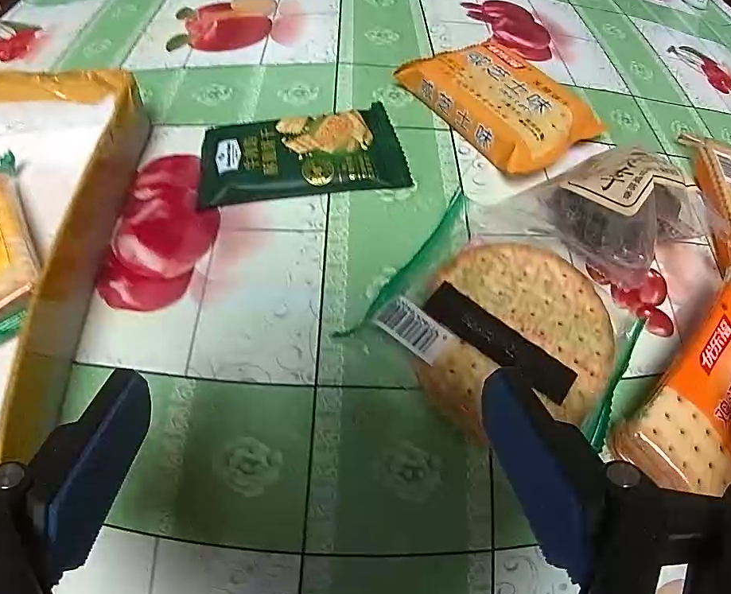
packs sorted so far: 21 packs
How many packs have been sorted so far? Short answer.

21 packs

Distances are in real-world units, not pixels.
Determine the distance from the point at (554,381) to the point at (377,132). A rough figure will do. Spell it out.

five inches

Q: distance between the round cracker pack at (513,331) and the point at (274,185)? A rough figure will do. Spell it out.

four inches

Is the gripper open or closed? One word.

Open

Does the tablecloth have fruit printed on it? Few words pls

Yes, red fruit prints

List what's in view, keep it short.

snack packs, crackers, box edge, tablecloth, gripper jaws

Distance of the round cracker pack at (513,331) from the lens? A rough figure will do. Spell it out.

six inches

